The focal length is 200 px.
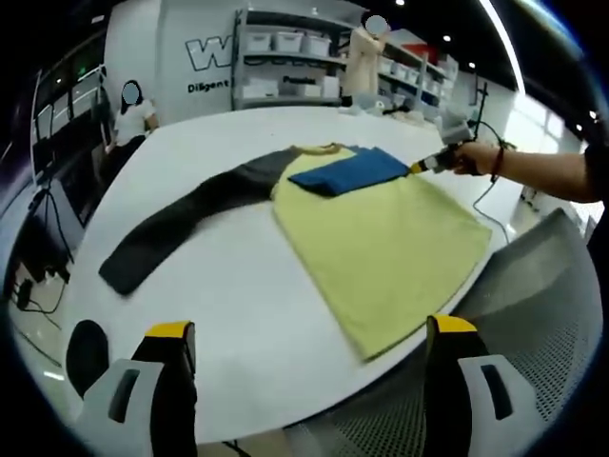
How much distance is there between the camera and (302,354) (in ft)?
0.467

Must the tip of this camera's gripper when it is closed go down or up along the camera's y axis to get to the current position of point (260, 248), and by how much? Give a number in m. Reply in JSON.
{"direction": "up", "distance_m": 0.028}

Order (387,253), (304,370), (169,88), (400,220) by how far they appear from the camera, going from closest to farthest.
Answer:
(304,370) → (387,253) → (400,220) → (169,88)

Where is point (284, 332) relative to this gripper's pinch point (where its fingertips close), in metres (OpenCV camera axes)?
(-0.018, 0.039, 0.032)

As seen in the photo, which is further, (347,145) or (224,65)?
(224,65)

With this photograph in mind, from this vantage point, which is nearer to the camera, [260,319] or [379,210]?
[260,319]

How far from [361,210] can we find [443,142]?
236 millimetres

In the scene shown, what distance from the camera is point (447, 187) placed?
1.350 feet

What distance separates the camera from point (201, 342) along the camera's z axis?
0.137 metres

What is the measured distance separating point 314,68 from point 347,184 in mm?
3003

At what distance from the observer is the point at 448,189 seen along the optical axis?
399 millimetres

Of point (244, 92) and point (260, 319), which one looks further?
point (244, 92)

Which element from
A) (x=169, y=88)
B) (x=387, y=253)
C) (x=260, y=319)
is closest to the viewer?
(x=260, y=319)

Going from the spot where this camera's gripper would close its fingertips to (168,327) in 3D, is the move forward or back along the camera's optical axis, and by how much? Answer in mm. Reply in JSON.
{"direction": "back", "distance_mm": 47}

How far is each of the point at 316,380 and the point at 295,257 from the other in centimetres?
13.0

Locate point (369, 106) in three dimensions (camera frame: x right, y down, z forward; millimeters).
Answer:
(448, -902, 1254)

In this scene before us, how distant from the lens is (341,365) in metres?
0.136

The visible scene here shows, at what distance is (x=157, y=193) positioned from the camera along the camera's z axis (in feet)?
0.970

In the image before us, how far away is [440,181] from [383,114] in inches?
42.42

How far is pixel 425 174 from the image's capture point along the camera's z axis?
446mm

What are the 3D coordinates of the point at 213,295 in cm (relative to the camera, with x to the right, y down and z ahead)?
(-9.3, 6.6, 17.5)

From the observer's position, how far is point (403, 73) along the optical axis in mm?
2336

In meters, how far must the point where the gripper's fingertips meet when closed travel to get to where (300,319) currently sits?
0.053

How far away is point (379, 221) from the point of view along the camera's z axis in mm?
279

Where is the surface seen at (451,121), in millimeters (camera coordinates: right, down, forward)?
(272, -204, 274)

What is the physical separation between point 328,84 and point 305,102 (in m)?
0.515

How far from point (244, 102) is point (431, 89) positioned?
364.9 cm
